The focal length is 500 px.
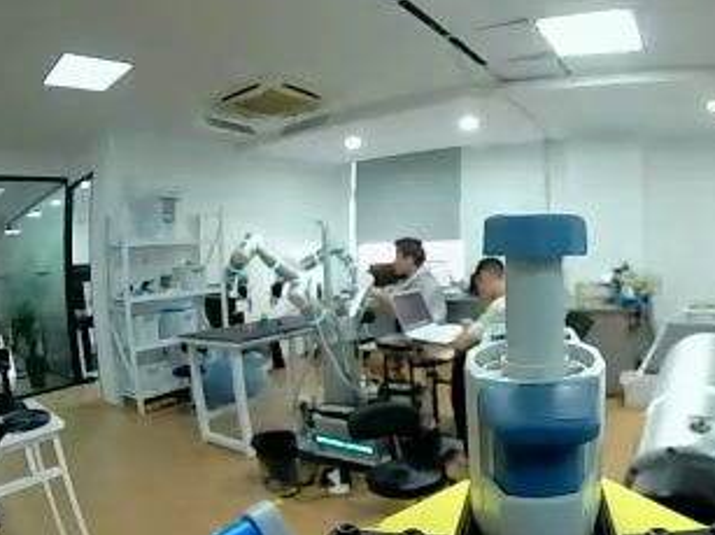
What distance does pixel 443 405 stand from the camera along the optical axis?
3631 millimetres

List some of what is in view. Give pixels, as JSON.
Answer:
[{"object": "pipette", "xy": [536, 489]}]

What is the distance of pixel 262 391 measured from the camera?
457.5cm

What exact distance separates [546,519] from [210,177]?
5546mm

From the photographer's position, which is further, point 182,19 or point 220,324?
point 220,324

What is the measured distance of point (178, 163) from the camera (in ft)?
16.200

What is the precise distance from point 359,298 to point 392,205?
3.212 m

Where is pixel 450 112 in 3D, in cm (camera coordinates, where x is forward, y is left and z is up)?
(440.4, -80.1, 144.5)

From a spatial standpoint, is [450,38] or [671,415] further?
[450,38]

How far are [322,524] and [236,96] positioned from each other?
336.7 cm

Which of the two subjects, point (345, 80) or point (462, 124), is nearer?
point (345, 80)

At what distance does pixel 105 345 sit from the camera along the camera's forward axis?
438.1 centimetres

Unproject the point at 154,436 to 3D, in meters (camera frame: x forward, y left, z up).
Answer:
(3.425, 1.640, -1.196)

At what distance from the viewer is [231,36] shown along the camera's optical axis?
2866 mm

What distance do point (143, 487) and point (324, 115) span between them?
3.625 meters

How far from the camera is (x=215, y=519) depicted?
217.5 centimetres

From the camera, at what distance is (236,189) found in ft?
18.137

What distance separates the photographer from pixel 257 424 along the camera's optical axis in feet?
12.059
